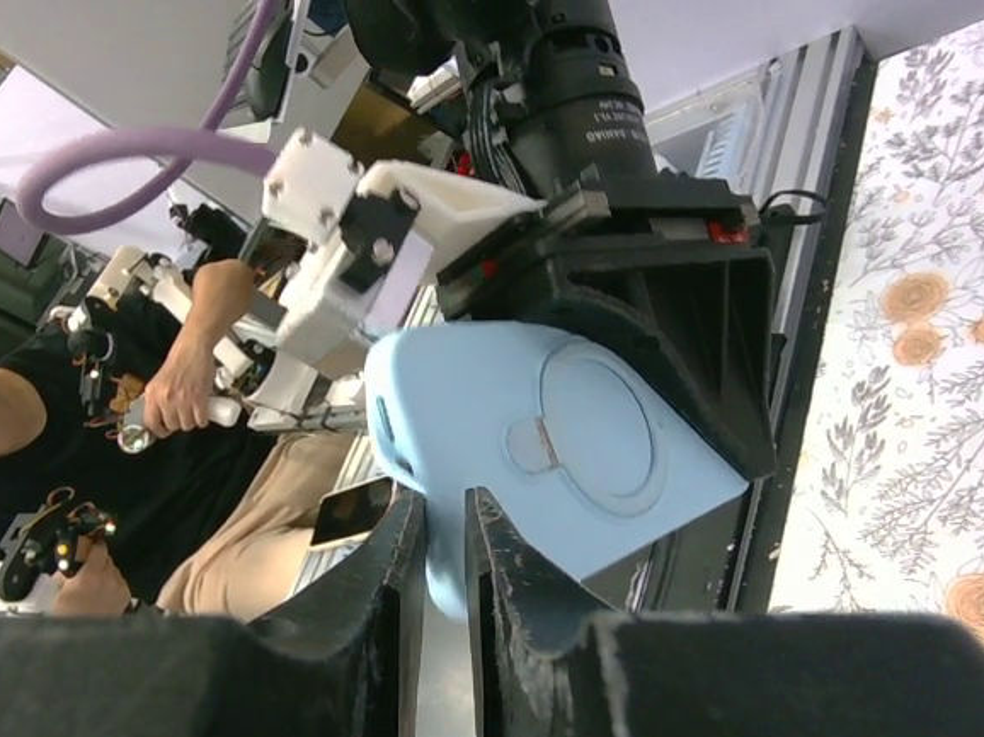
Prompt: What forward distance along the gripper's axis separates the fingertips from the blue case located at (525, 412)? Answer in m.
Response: 0.043 meters

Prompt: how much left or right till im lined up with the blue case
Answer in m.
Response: Right: 0.023 meters

